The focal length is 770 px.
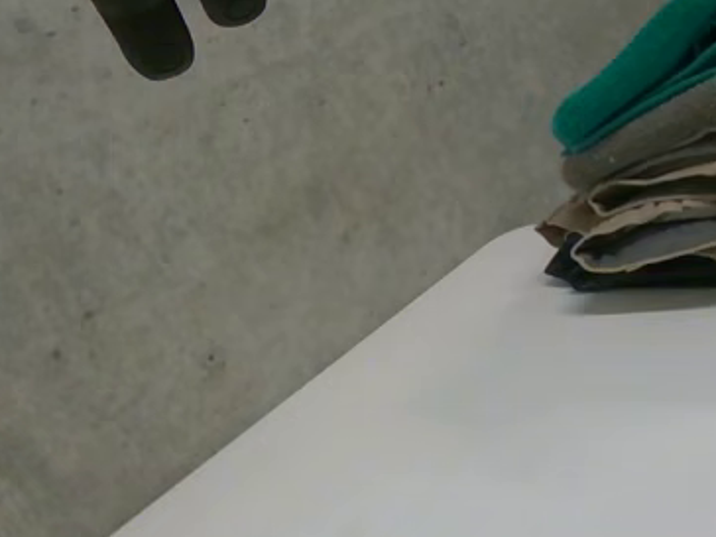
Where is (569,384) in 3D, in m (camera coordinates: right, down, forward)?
(0.152, 0.083, 0.543)

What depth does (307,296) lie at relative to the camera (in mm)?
816

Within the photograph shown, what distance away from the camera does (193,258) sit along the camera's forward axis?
0.741 metres

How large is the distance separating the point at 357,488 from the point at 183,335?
25.7 cm

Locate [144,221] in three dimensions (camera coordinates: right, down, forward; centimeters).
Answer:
(-18.7, -4.3, 71.4)

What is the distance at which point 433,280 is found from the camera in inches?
36.47

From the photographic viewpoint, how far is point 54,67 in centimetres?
67.6

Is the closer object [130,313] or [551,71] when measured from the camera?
[130,313]

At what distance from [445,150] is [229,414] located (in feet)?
1.366

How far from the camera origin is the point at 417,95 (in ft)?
3.059

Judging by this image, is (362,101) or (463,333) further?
(362,101)

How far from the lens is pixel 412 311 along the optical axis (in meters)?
0.863

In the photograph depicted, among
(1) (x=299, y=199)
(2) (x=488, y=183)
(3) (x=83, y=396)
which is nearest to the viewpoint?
(3) (x=83, y=396)

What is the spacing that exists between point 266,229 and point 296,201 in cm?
4.7

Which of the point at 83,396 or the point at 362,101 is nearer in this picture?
the point at 83,396

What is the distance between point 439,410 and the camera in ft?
1.979

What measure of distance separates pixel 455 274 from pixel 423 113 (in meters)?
0.201

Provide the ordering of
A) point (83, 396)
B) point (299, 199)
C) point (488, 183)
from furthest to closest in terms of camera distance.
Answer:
1. point (488, 183)
2. point (299, 199)
3. point (83, 396)

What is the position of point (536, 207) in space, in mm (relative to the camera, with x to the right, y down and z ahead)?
(249, -86, 1058)

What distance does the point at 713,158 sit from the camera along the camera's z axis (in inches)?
21.21

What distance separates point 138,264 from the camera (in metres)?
0.709

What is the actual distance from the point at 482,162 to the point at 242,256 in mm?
374

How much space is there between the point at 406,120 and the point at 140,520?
1.680 ft
